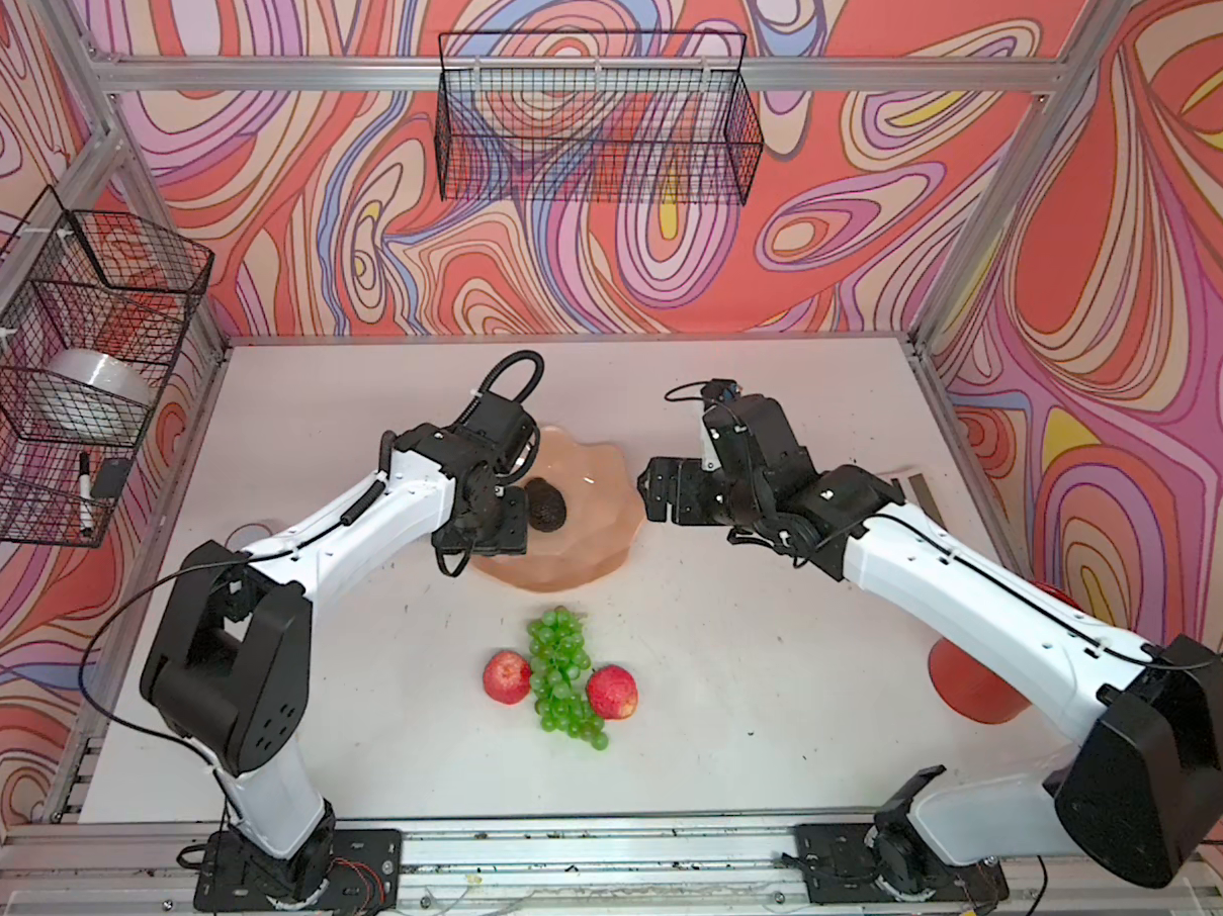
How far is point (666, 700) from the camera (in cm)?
86.9
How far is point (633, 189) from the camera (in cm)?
108.1
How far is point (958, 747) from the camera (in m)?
0.831
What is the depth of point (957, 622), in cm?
50.2
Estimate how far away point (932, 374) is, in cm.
127.0
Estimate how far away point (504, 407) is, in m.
0.721
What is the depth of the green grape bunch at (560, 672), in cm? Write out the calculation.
Real span ≈ 13.9 cm
Edge pixels: (547, 608), (573, 735)
Span in the image = √((573 - 547)² + (735 - 608)²) = 130 px
Focal length ≈ 740 px
Distance = focal length × real span / span in the image = 740 × 13.9 / 130 = 79.1 cm
